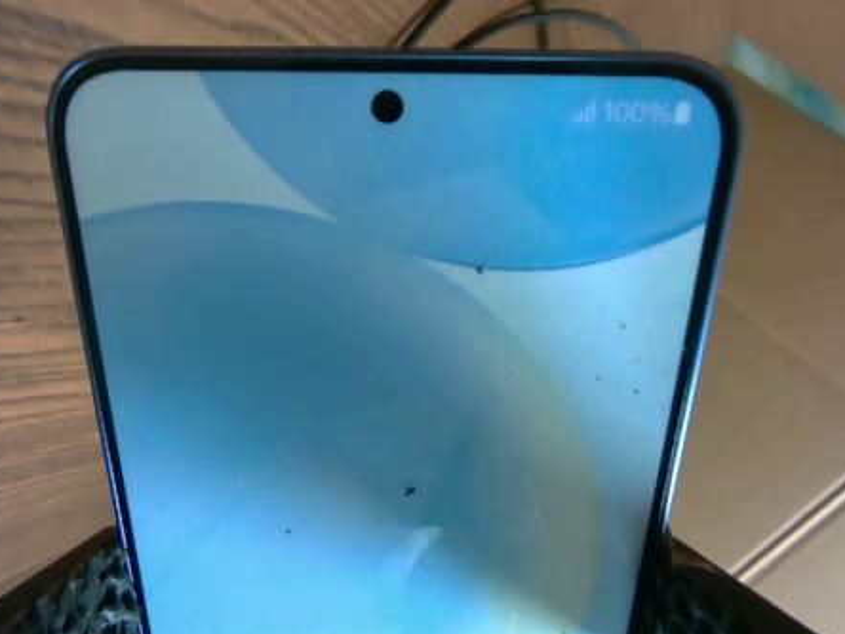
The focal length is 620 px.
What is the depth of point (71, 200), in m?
0.066
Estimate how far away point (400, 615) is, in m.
0.086
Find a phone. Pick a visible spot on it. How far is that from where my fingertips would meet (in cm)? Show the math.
Where the fingertips would meet: at (393, 562), depth ≈ 9.5 cm
Phone: at (389, 419), depth ≈ 7.6 cm
Forward = object depth − fingertip depth = 7.6 − 9.5 = -1.9 cm
Right of the fingertips ≈ 0.0 cm
Down from the fingertips ≈ -2.4 cm
Straight-line distance = √(forward² + right² + down²) = √((-1.9)² + 0.0² + (-2.4)²) = 3.1 cm
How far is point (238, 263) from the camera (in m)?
0.069
